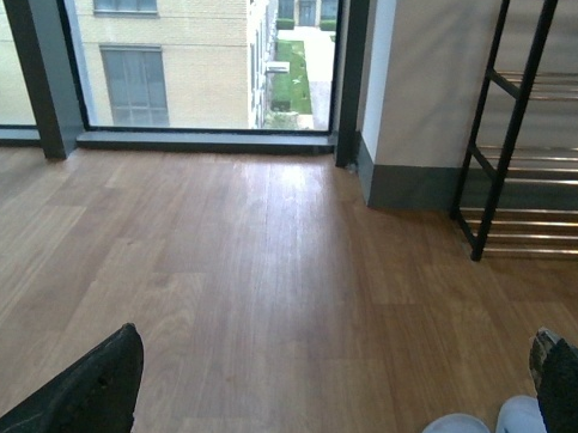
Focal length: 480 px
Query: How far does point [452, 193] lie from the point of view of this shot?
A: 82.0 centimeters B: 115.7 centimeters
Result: B
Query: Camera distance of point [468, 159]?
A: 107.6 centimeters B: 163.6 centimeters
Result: A
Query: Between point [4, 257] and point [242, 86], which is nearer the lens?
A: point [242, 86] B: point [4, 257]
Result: B
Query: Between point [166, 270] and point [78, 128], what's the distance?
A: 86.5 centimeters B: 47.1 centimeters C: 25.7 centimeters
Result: A
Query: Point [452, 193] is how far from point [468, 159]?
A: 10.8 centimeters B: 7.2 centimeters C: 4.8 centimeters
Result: A
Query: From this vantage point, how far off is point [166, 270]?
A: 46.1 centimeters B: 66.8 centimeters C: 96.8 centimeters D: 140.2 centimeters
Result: C
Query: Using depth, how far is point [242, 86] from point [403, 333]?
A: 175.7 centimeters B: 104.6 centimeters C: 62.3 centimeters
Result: B
